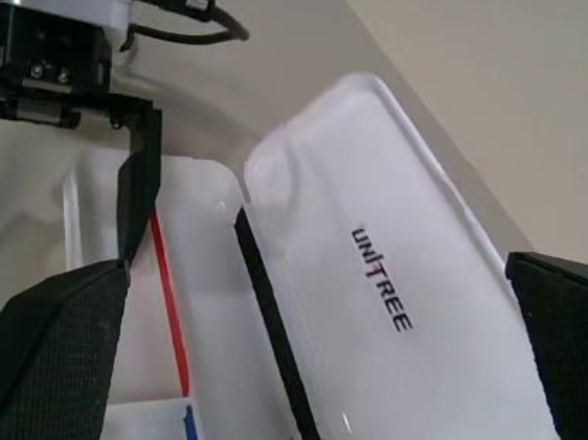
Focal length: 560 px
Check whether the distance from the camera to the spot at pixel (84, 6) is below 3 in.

No.

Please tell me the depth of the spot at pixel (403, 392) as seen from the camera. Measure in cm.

19.8

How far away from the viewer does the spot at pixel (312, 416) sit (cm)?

22.2

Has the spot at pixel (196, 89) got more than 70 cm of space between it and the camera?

No.

